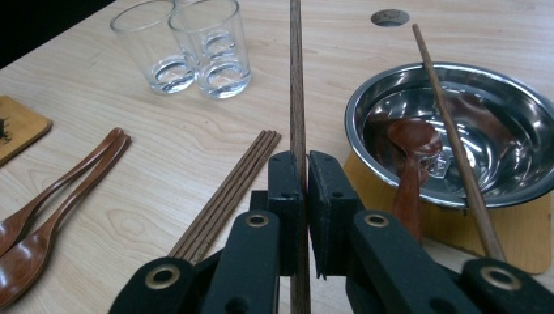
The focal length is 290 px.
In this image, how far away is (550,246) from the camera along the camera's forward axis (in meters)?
0.178

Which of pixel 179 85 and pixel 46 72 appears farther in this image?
pixel 46 72

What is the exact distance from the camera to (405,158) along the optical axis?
194 mm

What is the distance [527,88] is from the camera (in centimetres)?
19.8

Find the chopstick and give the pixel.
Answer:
[297, 79]

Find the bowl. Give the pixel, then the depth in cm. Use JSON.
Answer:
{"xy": [393, 92], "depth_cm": 23.8}

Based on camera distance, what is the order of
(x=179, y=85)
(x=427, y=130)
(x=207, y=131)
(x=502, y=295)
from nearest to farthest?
(x=502, y=295), (x=427, y=130), (x=207, y=131), (x=179, y=85)

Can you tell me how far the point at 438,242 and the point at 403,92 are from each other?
122 millimetres

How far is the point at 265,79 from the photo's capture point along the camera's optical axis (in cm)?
33.8

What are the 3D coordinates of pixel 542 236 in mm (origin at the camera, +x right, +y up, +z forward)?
(172, -51, 182)

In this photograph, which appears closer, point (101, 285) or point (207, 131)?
point (101, 285)

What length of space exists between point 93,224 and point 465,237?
0.291 m

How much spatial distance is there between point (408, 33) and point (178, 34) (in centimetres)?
27.4

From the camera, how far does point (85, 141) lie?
317 millimetres

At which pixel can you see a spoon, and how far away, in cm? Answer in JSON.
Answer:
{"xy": [410, 147], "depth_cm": 21.2}

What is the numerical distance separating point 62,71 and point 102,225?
0.320 meters

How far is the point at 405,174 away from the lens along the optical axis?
165 mm

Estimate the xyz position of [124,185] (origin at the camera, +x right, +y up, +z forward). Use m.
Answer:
(-0.143, -0.027, 0.267)

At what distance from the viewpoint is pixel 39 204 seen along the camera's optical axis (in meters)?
0.258

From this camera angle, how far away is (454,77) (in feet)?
0.744
